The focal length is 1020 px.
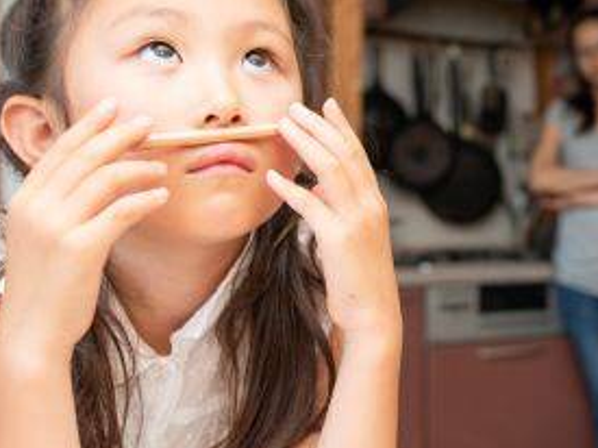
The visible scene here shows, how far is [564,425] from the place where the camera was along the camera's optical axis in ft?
10.9

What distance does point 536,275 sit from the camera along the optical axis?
10.7ft

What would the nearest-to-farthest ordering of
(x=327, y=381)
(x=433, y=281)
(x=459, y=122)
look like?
(x=327, y=381), (x=433, y=281), (x=459, y=122)

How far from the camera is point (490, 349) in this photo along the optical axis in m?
3.23

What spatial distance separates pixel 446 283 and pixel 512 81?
1.17 meters

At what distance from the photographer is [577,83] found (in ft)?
12.5

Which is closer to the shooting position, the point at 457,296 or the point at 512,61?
the point at 457,296

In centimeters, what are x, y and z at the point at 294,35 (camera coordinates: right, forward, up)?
(0, 82, 15)

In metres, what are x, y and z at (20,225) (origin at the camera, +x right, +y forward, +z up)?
(-0.16, 0.60, 0.00)

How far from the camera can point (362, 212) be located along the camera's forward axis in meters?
0.68

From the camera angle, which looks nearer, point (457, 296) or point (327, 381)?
point (327, 381)

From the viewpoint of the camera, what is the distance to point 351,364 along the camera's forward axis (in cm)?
72

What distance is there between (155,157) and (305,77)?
0.75ft

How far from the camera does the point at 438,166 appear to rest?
3739mm

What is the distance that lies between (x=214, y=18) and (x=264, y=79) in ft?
0.18

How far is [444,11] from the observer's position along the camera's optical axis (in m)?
3.86

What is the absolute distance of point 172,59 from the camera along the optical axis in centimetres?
70

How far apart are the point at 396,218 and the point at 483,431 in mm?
848

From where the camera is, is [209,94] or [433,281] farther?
[433,281]

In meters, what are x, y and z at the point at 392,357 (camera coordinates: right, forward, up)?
(0.07, 0.71, -0.09)

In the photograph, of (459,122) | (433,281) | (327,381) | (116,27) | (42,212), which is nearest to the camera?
(42,212)

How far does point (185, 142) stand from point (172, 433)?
321 millimetres

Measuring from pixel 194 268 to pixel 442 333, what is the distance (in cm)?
245
